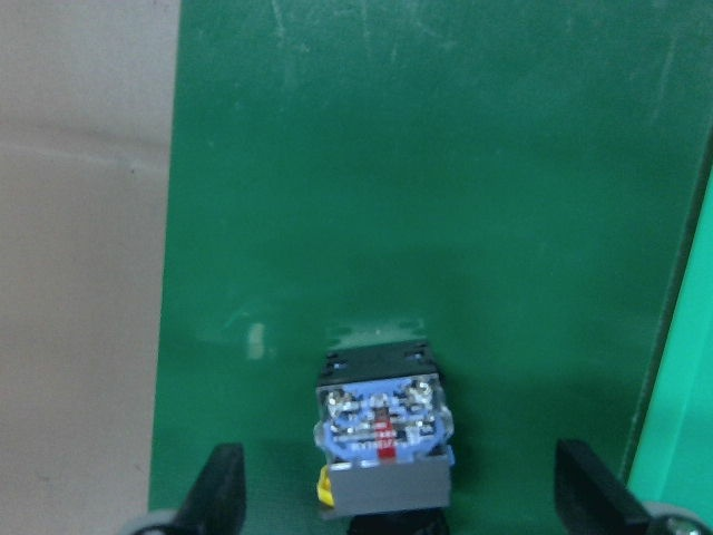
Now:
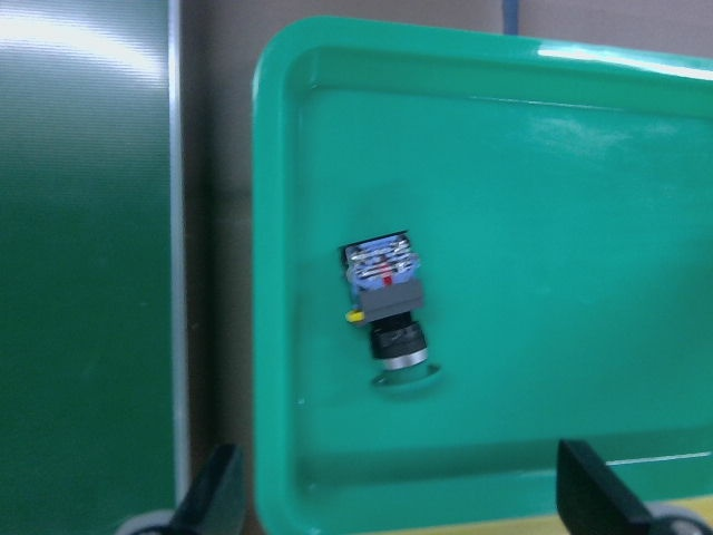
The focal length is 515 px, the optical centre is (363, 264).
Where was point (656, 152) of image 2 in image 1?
out of view
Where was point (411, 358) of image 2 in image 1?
out of view
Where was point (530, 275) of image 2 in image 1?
out of view
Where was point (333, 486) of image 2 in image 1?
out of view
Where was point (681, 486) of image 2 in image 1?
out of view
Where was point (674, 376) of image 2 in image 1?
out of view
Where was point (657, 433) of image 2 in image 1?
out of view
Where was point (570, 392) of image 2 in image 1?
out of view
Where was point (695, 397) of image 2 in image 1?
out of view
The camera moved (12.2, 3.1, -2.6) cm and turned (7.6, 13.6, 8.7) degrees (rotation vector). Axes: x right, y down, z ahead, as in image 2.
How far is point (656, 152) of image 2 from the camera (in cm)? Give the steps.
Match in image 1: out of view, so can't triangulate
Estimated depth ≈ 31.2 cm
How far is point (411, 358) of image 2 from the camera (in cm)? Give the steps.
Match in image 1: out of view, so can't triangulate
Estimated depth ≈ 25.3 cm
